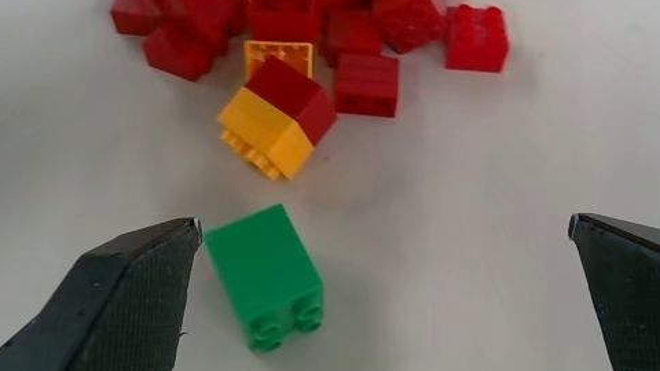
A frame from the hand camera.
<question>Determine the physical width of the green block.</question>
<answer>2.9 cm</answer>
